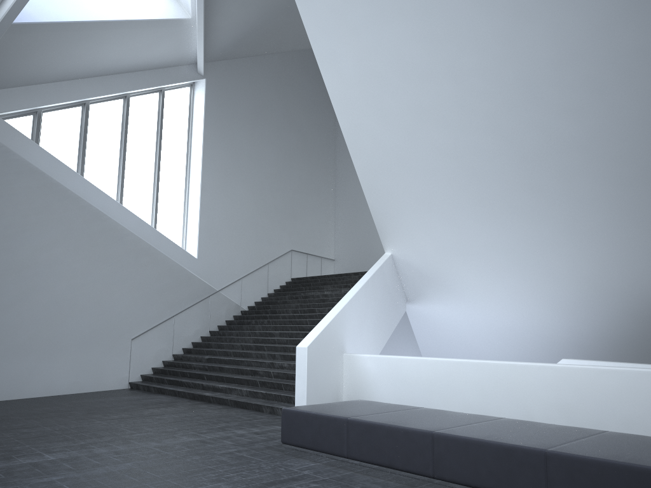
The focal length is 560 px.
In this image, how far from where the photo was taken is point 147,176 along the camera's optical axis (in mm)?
16614

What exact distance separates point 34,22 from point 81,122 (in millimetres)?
3783

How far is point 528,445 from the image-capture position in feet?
16.1

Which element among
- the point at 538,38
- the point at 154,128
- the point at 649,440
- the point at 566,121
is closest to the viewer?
the point at 649,440

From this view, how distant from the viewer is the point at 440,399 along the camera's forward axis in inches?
390

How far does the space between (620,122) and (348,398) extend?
7.06 m

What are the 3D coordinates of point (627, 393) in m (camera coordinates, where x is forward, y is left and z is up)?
(7.75, -4.15, -2.05)

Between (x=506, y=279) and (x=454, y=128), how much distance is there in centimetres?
430

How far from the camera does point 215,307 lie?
1790 centimetres

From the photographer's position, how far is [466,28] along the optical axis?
889 cm

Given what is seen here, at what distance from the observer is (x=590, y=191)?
383 inches

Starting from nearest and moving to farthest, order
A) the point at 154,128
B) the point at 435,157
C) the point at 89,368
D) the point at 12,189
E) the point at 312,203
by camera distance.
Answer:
the point at 435,157 < the point at 12,189 < the point at 89,368 < the point at 154,128 < the point at 312,203

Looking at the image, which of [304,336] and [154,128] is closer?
[304,336]

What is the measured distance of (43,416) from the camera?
985 centimetres

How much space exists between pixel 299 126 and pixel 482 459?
1925 cm

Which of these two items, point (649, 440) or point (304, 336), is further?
point (304, 336)

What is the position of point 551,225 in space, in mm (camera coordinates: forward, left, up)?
(10916, -4376, 351)

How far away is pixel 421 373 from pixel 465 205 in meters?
3.88

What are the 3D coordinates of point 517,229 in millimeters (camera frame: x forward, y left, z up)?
(11610, -3947, 308)

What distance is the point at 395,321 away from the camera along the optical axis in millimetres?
15717

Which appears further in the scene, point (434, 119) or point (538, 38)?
point (434, 119)

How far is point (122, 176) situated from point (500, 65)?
1080cm

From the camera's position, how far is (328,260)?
2433 cm
